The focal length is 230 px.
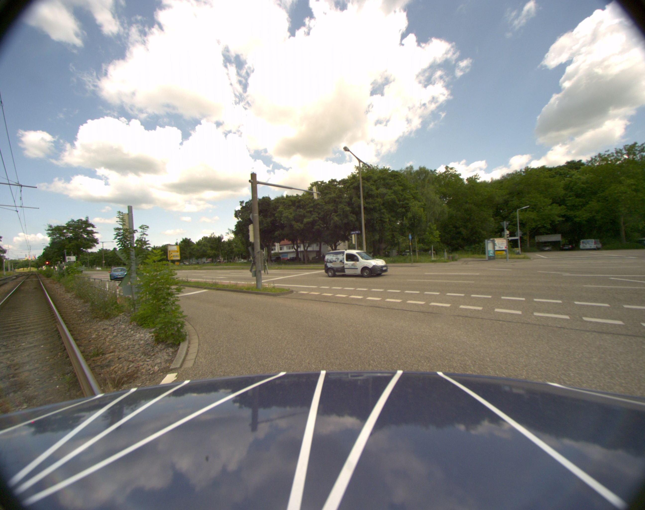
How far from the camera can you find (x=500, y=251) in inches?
1294

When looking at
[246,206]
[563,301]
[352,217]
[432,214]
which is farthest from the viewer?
[432,214]

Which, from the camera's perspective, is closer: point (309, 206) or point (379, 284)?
point (379, 284)

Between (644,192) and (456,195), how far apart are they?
25911mm

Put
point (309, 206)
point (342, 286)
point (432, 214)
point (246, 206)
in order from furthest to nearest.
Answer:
point (432, 214) > point (246, 206) > point (309, 206) > point (342, 286)

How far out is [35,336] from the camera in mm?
6291

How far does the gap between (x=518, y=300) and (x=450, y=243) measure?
41.3 meters

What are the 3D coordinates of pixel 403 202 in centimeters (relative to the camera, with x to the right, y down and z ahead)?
(1156, -808, 3310)

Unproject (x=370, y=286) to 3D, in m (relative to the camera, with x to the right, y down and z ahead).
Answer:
(2.24, 1.37, 10.91)

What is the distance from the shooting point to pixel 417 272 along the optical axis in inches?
610

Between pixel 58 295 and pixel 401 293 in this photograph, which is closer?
pixel 401 293

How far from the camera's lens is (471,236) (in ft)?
131

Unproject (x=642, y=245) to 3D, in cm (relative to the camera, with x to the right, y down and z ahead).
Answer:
(5962, -221, 4232)

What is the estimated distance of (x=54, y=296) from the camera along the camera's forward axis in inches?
581

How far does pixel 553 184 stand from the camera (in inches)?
1722

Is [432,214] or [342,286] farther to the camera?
[432,214]

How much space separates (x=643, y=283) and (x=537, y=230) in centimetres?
5506

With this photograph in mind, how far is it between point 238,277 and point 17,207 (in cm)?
1489

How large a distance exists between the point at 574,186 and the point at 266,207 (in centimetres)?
5700

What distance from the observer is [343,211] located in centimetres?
2985

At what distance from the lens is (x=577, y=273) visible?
35.1ft

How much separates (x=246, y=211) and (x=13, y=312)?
32.6 metres

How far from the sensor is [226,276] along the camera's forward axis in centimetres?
2272
